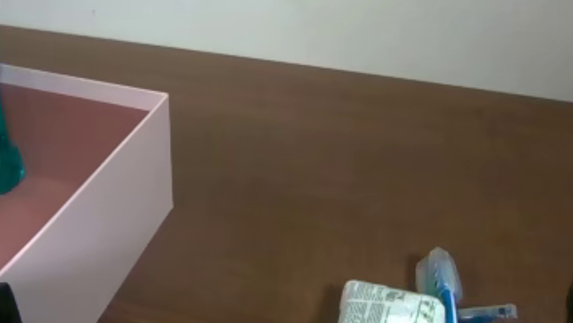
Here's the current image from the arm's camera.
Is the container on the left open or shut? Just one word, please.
Open

what is distance of the point seen at [448, 314] to the camera
Reply in plain English.
In camera coordinates, the point seen at [448, 314] has a depth of 0.30 metres.

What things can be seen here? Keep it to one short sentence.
There's a pink box with a teal item in it, a white object with printed text, and some blue and clear plastic items.

Along the viewing direction, how far away is pixel [500, 2]? Reply in plain English.
The picture puts pixel [500, 2] at a depth of 0.55 metres.

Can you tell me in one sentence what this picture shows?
A brown wooden-looking surface against a pale wall, with a pale pink container on the left and a few small items near the bottom edge.

